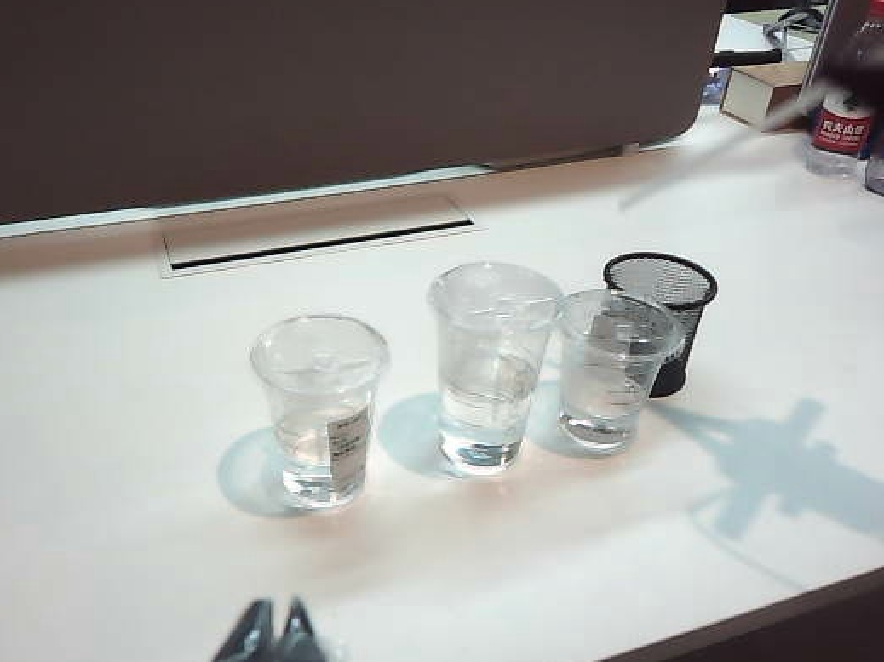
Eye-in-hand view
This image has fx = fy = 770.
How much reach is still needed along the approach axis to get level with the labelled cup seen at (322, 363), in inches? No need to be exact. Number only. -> 15
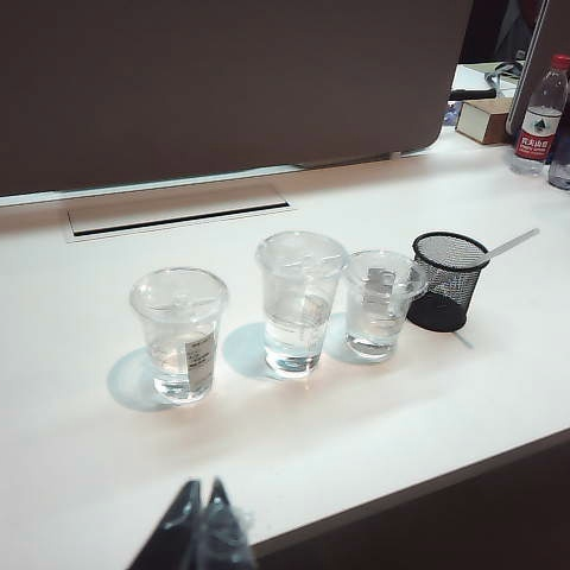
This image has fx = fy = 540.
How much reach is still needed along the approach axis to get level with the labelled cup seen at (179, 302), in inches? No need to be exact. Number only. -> 15
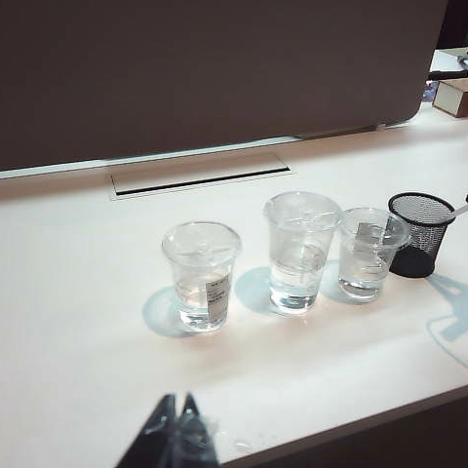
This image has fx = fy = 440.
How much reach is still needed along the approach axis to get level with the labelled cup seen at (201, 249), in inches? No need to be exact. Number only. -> 15
